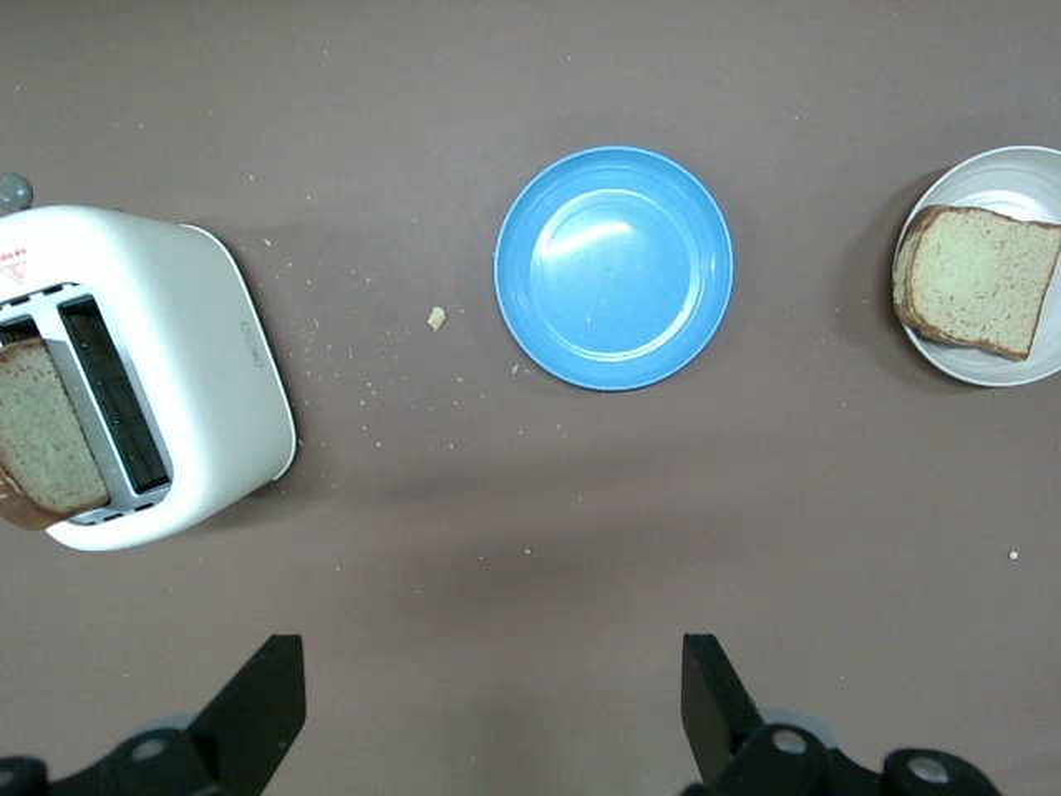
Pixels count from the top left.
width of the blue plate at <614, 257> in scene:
0.197 metres
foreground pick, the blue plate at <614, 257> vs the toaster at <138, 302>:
The toaster
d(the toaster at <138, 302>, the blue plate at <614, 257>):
0.352 metres
